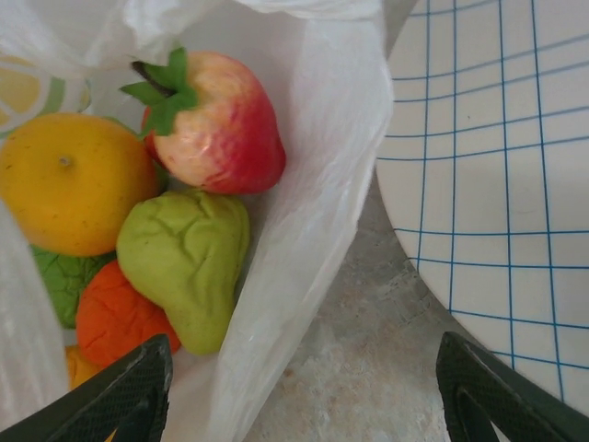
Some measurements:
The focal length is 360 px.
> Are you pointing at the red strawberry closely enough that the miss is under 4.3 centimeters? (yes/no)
No
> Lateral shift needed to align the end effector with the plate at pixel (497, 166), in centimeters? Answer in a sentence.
The lateral shift required before the jaws line up with the plate is 7.8 centimeters right.
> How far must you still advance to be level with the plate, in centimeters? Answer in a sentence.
Counting only the direction the gripper points, the plate is ahead of the jaw tips by 7.0 centimeters.
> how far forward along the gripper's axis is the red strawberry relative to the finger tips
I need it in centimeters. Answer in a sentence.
The approach-axis offset between the TCP and the red strawberry is 7.4 centimeters.
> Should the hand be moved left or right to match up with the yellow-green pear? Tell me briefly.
Measured against the claw, the yellow-green pear lies left.
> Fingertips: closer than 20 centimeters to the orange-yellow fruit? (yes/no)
Yes
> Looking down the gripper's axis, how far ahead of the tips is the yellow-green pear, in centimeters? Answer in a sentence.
The approach-axis offset between the TCP and the yellow-green pear is 7.4 centimeters.
